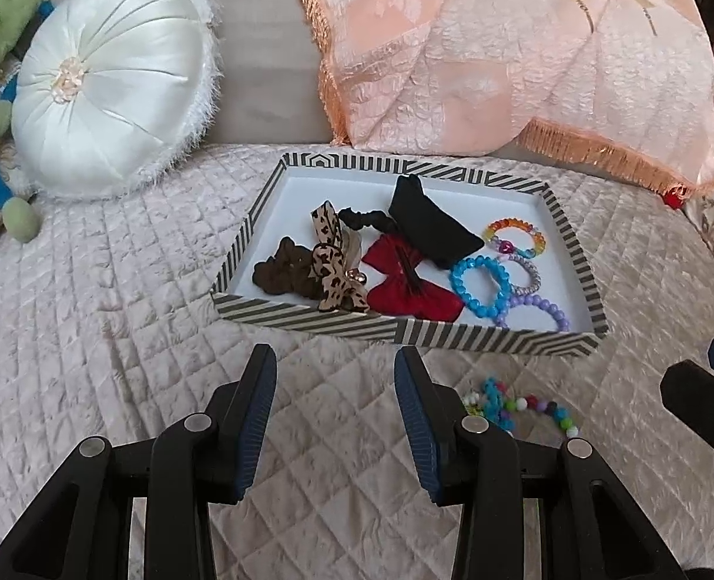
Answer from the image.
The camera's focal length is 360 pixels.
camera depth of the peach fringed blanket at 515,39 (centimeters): 37.9
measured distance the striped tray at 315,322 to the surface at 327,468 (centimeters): 10.9
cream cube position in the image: no cream cube visible
